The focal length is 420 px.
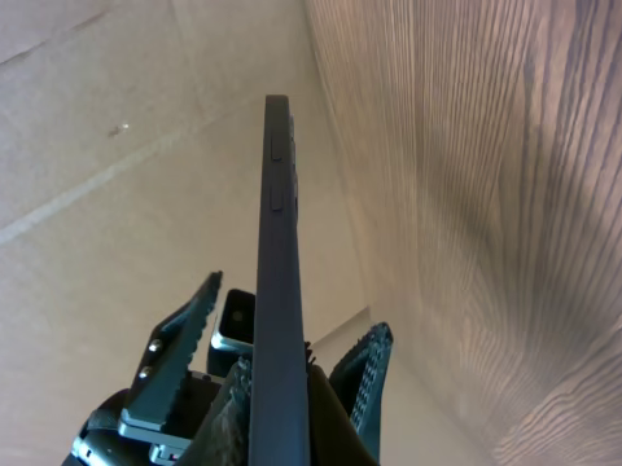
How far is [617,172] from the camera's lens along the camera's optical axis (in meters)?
0.25

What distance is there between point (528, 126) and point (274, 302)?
0.27m

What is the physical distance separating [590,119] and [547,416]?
0.41 meters

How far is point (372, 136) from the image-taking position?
0.48 meters

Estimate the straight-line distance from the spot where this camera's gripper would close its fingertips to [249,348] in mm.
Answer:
211

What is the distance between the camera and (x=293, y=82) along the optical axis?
1.600 feet

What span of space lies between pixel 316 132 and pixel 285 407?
52.0 centimetres

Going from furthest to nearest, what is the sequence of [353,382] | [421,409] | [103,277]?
[421,409] → [103,277] → [353,382]

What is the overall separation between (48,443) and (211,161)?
1.841 feet

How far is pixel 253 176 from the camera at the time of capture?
548 millimetres

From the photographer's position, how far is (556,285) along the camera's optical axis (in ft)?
1.16

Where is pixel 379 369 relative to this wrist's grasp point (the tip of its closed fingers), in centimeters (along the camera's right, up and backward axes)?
(4.1, -3.9, -13.2)

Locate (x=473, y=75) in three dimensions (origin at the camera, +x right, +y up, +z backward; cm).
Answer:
(11.3, 10.9, -29.6)

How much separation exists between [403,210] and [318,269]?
0.29m

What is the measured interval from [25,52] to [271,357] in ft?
1.24

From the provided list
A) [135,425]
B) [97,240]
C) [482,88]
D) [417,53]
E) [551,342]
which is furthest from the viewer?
[97,240]

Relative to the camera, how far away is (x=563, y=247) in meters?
0.32

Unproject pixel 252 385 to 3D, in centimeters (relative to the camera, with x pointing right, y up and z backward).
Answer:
(-1.0, -2.5, -6.9)

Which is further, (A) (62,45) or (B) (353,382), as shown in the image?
(A) (62,45)

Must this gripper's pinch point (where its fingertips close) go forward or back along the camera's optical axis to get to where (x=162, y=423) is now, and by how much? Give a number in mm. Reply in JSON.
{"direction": "forward", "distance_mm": 110}

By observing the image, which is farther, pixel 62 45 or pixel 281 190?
pixel 62 45

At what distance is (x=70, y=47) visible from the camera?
0.34 metres

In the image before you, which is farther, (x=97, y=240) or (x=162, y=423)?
(x=97, y=240)

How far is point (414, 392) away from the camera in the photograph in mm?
968

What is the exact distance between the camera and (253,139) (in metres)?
0.51

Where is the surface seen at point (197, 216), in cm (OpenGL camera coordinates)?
(-14.7, 2.1, -53.9)

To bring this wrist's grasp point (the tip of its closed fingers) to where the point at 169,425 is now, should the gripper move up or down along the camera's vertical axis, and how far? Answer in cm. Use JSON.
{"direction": "down", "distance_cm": 6.4}
